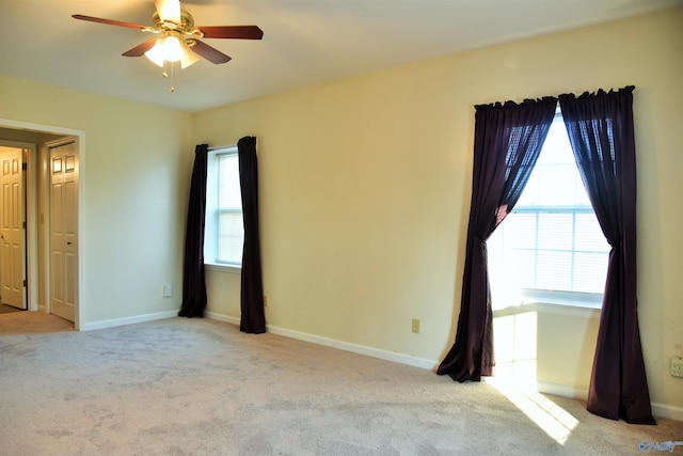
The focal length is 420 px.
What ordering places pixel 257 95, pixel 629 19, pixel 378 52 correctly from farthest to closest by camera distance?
pixel 257 95
pixel 378 52
pixel 629 19

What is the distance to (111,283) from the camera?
15.7 feet

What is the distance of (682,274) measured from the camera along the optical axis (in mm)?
2582

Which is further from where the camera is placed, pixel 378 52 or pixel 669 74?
pixel 378 52

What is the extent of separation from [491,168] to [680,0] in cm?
141

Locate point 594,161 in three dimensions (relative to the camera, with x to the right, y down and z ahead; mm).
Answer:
(1638, -428, 2734)

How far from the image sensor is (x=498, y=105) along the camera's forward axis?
3117 millimetres

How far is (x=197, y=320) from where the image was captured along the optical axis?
5023 mm

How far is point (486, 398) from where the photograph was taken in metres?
2.87

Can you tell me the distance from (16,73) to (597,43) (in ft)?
15.9

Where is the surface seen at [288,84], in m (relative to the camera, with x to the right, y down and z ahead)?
(-0.53, -1.42, 4.21)

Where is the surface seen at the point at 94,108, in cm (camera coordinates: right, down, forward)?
(-269, -130, 461)

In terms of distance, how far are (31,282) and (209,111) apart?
127 inches

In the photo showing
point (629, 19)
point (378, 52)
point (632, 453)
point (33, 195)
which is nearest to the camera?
point (632, 453)

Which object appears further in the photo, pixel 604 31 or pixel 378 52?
pixel 378 52

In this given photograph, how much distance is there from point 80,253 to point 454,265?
389 centimetres

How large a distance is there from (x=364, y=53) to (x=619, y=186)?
2.06 m

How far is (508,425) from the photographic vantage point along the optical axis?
99.1 inches

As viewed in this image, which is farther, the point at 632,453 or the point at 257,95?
the point at 257,95

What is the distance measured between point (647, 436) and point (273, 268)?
3.34 meters

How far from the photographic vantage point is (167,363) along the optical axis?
352 cm

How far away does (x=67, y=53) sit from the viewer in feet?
11.3

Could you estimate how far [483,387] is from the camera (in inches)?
121
